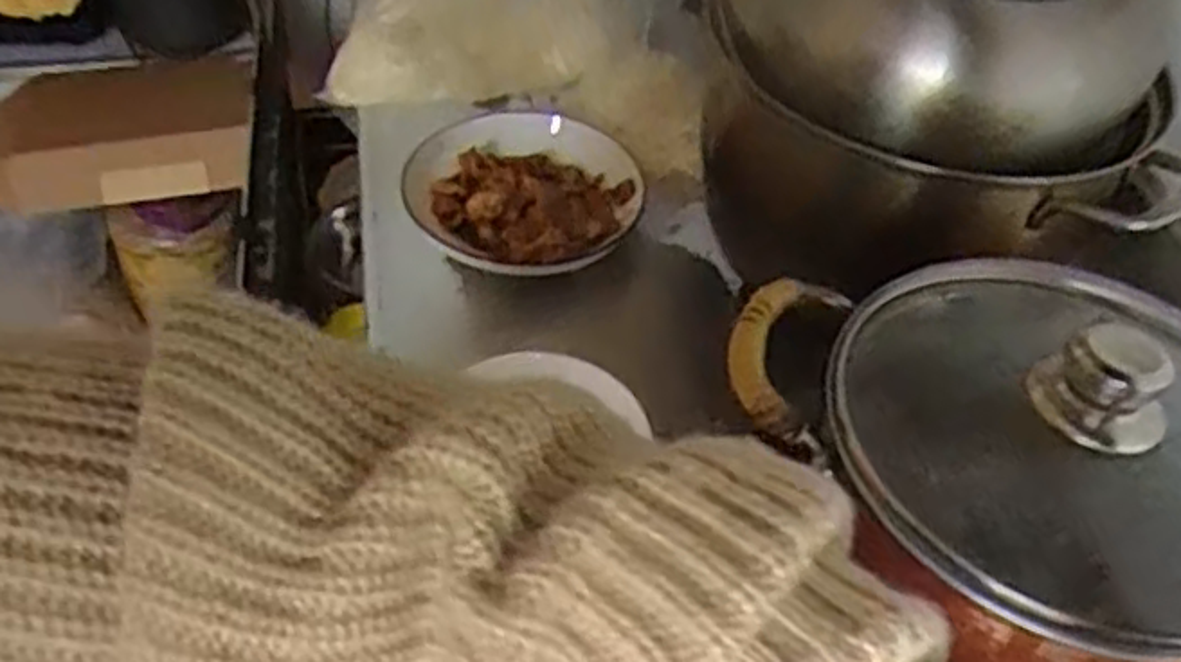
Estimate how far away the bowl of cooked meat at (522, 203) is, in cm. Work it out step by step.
Opposite edges: (401, 193), (644, 193)
True size ≈ 17.6 cm
Size in pixels = 644 − 401 = 243 px
Focal length ≈ 1050 px
Depth = focal length × true size ÷ size in pixels = 1050 × 17.6 ÷ 243 = 76.0 cm
